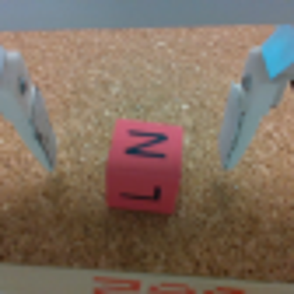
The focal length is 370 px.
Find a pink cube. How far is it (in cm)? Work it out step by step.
Position in the image: (145, 166)
Opposite edges: (139, 206), (149, 123)
Apparent span = √((149 − 139)² + (206 − 123)²) = 84 px
Physical span ≈ 4.0 cm
Depth = focal length × physical span / apparent span = 370 × 4.0 / 84 = 17.6 cm
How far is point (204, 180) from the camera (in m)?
0.204
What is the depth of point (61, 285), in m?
0.185
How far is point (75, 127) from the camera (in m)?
0.222
